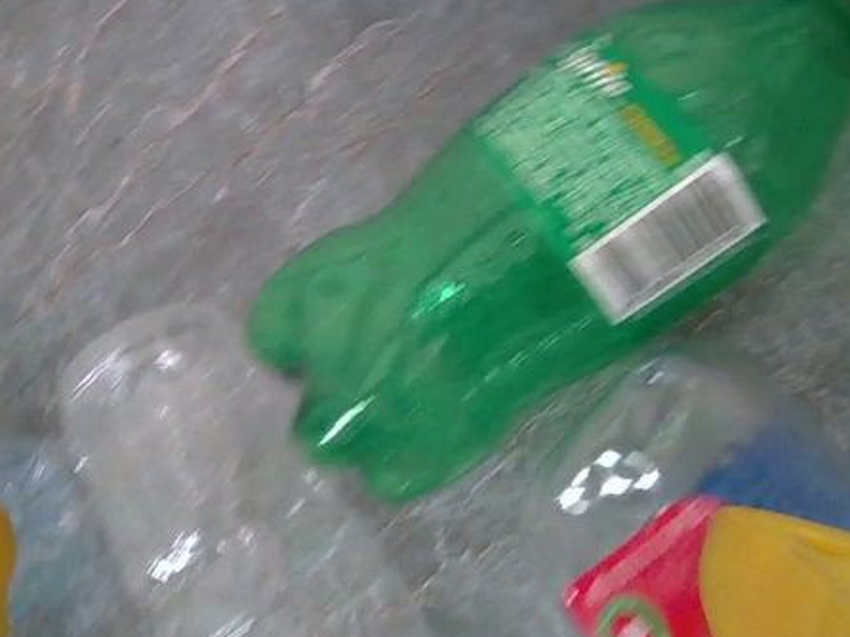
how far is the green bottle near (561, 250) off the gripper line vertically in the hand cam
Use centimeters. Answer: Looks like 1.6 centimeters up.
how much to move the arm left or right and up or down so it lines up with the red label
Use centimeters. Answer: 4.9 centimeters to the right and 3.4 centimeters down, roughly.
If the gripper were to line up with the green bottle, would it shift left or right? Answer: Right!
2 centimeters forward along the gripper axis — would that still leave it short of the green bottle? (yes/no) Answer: yes
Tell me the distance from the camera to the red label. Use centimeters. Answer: The depth is 12.2 centimeters.
